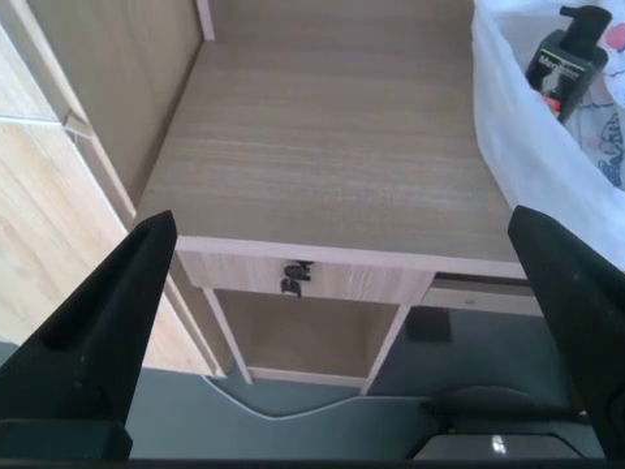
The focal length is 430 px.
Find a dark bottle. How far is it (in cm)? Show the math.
Location: (568, 63)
Edge pixels: (543, 42), (597, 73)
Span in pixels = √((597 − 543)² + (73 − 42)²) = 62 px
Actual span ≈ 6.2 cm
Depth = focal length × actual span / span in pixels = 430 × 6.2 / 62 = 43.0 cm
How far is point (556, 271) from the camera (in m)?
0.105
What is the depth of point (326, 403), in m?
1.045
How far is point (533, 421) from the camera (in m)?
1.029
